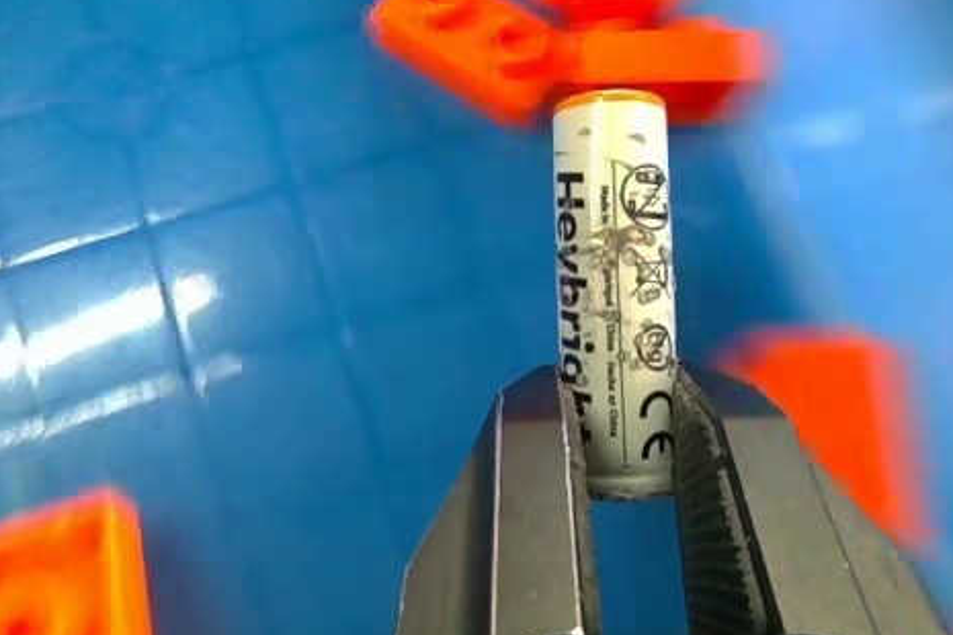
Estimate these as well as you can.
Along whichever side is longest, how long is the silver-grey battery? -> 4.8 cm
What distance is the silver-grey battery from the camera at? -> 9.3 cm
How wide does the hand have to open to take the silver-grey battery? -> 1.4 cm
